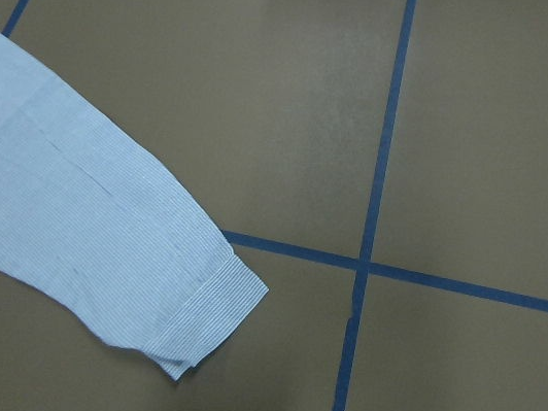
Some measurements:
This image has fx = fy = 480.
For this image, is the spot at pixel (396,198) less than 20 cm away from the camera? (yes/no) -> No
So how far away from us is the spot at pixel (266,186) in this picture (centimeters)? Digits only. -> 43.3
Looking at this photo, what's the depth of the spot at pixel (90,52) (centimeters)? Digits only. -> 48.4
Is the spot at pixel (316,91) nearer than 32 cm to the camera or not? (yes/no) -> No
Let me know whether the spot at pixel (34,231) is farther from the camera than 20 cm. (yes/no) -> Yes
